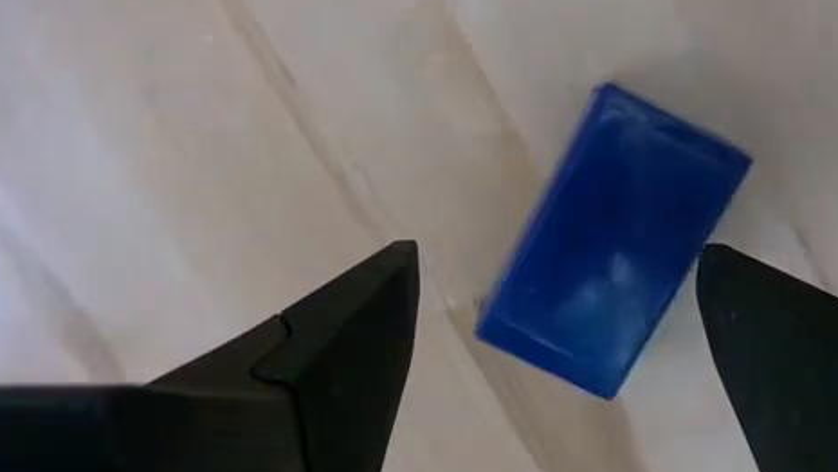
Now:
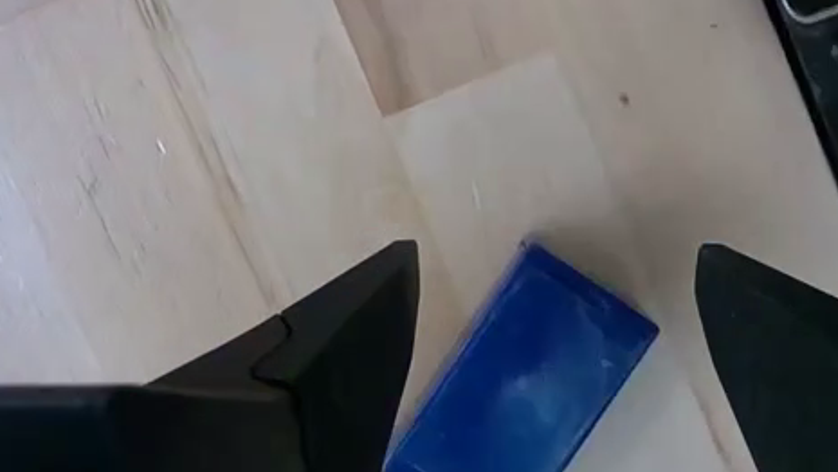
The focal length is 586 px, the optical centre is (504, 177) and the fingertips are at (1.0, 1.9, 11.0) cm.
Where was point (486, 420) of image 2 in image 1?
[574, 275]
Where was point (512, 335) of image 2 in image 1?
[591, 191]
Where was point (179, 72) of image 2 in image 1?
out of view
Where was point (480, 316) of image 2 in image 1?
[557, 170]
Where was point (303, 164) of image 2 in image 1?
[353, 38]
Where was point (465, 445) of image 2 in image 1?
[557, 300]
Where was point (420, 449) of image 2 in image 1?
[513, 303]
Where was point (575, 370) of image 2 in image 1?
[663, 213]
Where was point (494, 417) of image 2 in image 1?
[581, 272]
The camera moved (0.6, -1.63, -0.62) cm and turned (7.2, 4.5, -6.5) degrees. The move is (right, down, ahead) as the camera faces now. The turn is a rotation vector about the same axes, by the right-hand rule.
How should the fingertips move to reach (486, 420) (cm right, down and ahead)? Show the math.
In image 1: (574, 275)
Lens distortion: small
Corrected for the turn = (574, 275) rotated by (-7.2, -4.5, 6.5) degrees = (513, 357)
Shift in y = 357 - 420 = -63 px
Pixels from centre = 357 - 177 = 180 px
Depth = (focal length * move down - pixels from centre * move ahead) / shift = (586 * (-1.63) - 180 * (-0.62)) / (-63) = (-955.18 - (-111.6)) / (-63) = -843.58 / (-63) = 13.4 cm
Right of the camera = (x - centre x) * depth / focal length = (486 - 504) * 13.4 / 586 = -0.4 cm
Down from the camera = (y - centre y) * depth / focal length = (420 - 177) * 13.4 / 586 = 5.6 cm
From the fingertips = (right, down, depth) - fingertips = (-0.4, 5.6, 13.4) - (1.0, 1.9, 11.0) = (-1.4, 3.7, 2.4) cm
Between the fingers? no
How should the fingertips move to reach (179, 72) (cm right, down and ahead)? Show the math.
In image 1: out of view, so can't triangulate
Estimated depth: about 13.9 cm
Right of the camera = (x - centre x) * depth / focal length = (179 - 504) * 13.9 / 586 = -7.7 cm
Down from the camera = (y - centre y) * depth / focal length = (72 - 177) * 13.9 / 586 = -2.5 cm
From the fingertips = (right, down, depth) - fingertips = (-7.7, -2.5, 13.9) - (1.0, 1.9, 11.0) = (-8.7, -4.4, 2.9) cm
Between the fingers? no
